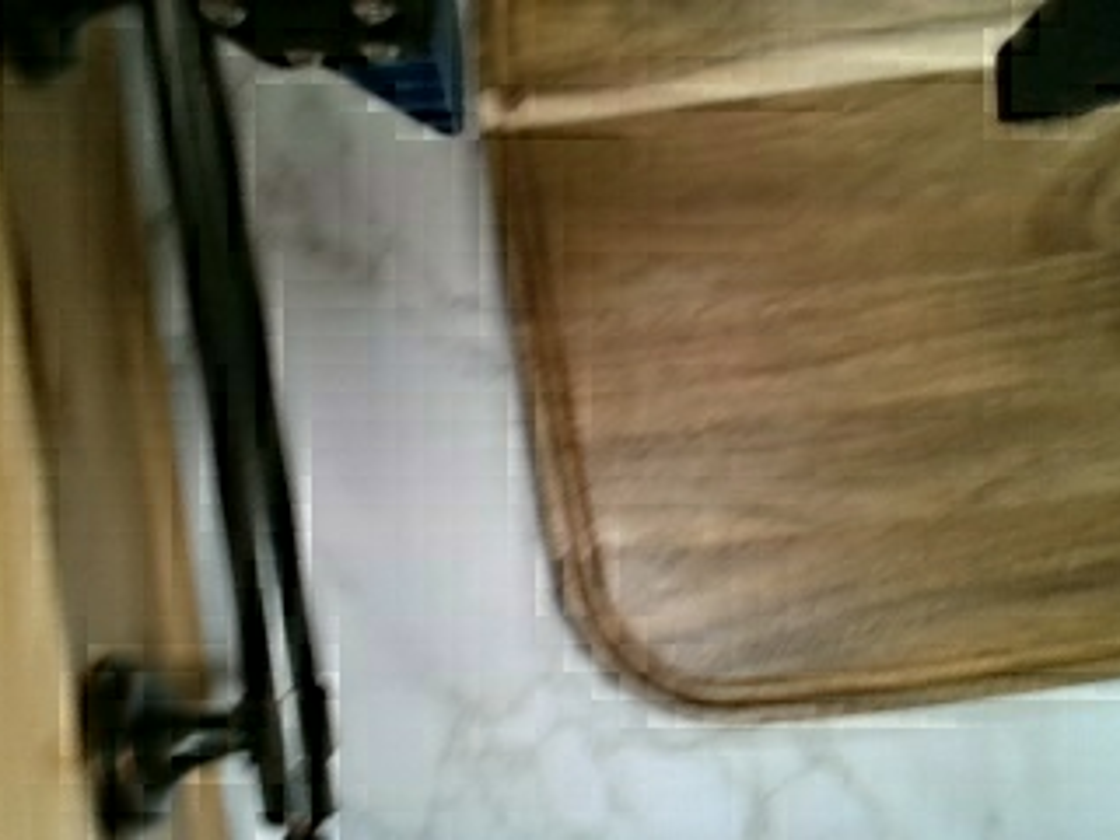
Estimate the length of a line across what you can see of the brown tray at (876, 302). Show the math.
Actual size ≈ 21.8 cm
Edge pixels: (857, 90), (939, 697)
Apparent size = √((939 − 857)² + (697 − 90)²) = 613 px
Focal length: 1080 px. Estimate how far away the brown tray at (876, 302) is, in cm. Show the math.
Depth = focal length × actual size / apparent size = 1080 × 21.8 / 613 = 38.4 cm
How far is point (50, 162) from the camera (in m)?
0.315
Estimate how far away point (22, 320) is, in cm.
26.9
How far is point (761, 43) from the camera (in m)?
0.396
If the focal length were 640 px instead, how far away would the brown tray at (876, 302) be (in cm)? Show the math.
Depth = focal length × actual size / apparent size = 640 × 21.8 / 613 = 22.8 cm
